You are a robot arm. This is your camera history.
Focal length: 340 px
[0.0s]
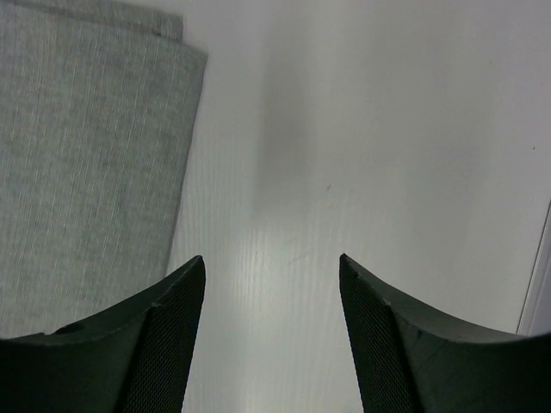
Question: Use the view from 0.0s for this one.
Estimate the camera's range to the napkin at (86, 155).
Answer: 195 millimeters.

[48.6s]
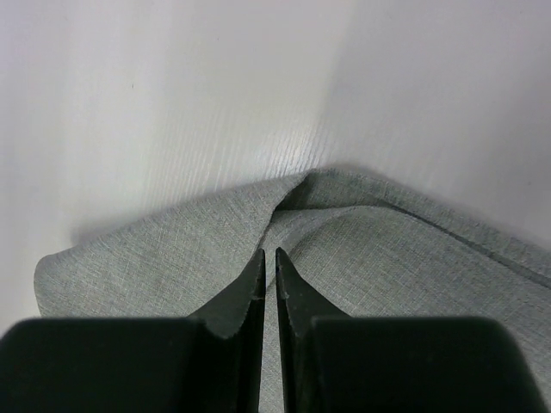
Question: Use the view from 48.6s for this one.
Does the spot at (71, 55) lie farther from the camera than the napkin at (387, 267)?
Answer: yes

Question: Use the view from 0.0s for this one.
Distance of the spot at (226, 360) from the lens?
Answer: Around 244 millimeters.

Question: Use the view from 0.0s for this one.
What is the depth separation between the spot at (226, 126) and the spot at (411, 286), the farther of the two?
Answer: Around 52 millimeters deeper.

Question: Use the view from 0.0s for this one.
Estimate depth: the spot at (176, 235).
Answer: About 216 millimeters.

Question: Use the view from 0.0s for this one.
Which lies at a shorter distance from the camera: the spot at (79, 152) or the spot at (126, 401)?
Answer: Should be the spot at (126, 401).

